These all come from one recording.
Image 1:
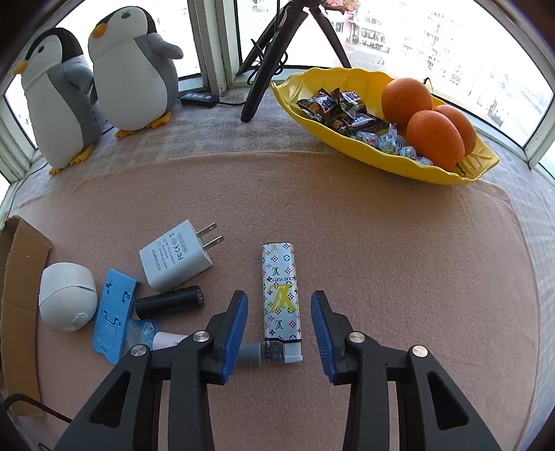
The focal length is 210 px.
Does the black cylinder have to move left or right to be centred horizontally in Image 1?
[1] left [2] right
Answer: [2] right
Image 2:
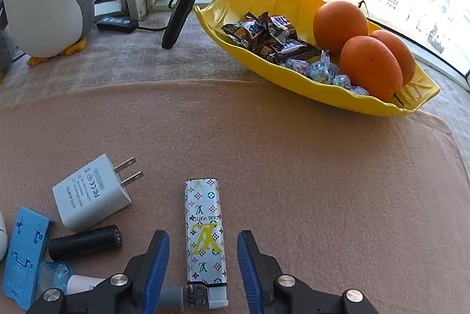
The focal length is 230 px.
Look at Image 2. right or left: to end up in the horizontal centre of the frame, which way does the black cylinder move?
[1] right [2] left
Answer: [1] right
